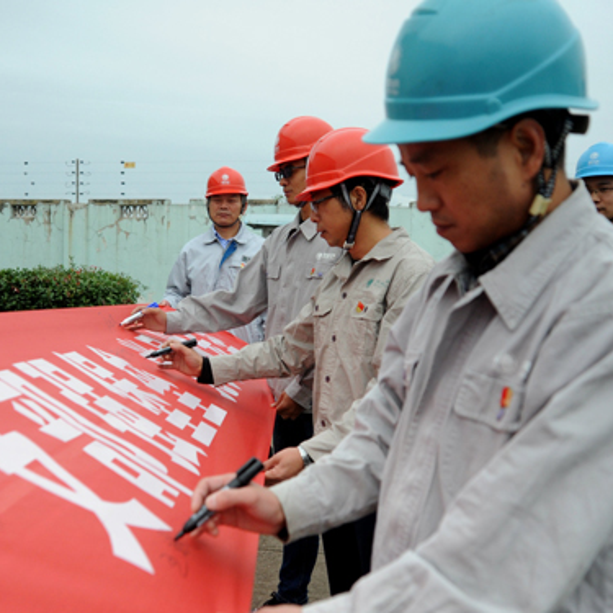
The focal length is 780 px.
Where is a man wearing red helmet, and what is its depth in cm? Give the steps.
Location: (337, 317)
Endpoints: (331, 589), (363, 131)
Apparent span = √((363 - 331)² + (589 - 131)²) = 459 px
Physical span ≈ 123.1 cm
Distance from the camera = focal length × physical span / apparent span = 780 × 123.1 / 459 = 209.2 cm
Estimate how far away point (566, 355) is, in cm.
109.1
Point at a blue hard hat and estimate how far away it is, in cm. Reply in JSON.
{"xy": [605, 162], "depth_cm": 337.7}
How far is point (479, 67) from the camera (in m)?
1.153
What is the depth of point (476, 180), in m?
1.181
